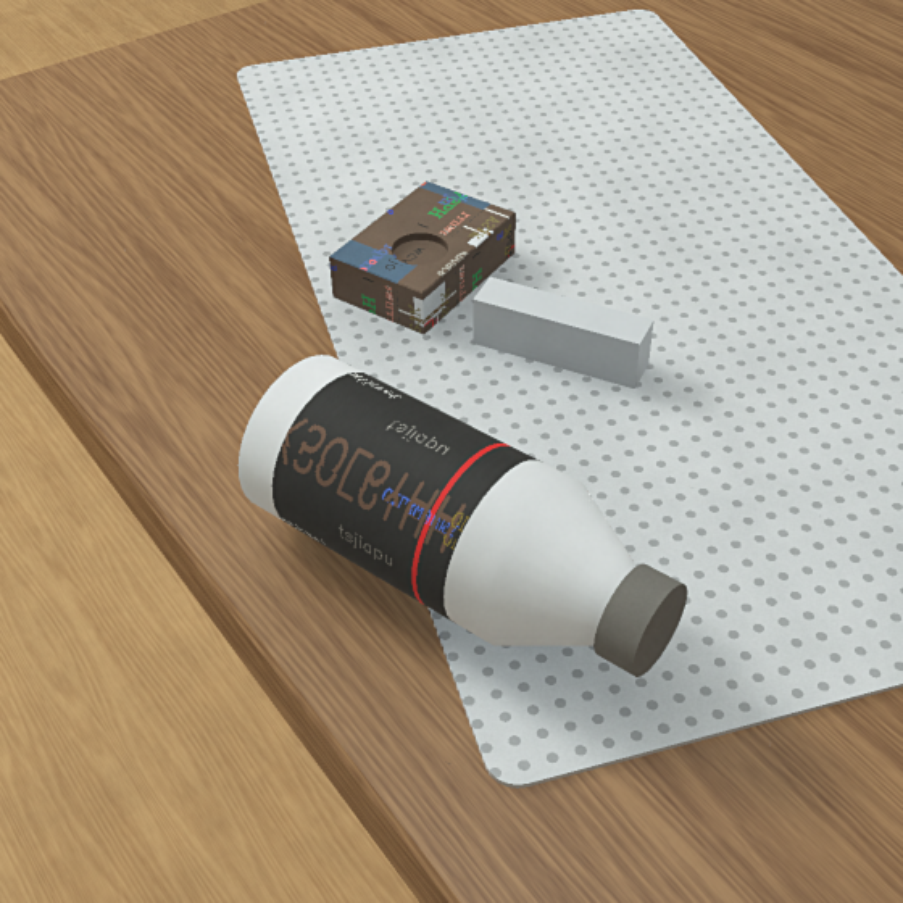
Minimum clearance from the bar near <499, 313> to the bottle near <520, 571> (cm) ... 7 centimetres
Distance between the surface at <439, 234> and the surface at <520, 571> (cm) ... 21 centimetres
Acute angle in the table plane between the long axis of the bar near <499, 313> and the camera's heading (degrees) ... 64°
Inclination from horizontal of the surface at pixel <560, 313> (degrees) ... 1°
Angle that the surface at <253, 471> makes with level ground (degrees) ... 77°
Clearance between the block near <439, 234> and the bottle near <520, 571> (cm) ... 7 centimetres
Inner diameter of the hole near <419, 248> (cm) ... 2 centimetres
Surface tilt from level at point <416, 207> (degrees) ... 0°
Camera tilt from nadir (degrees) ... 47°
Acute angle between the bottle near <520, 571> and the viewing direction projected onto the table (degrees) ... 52°
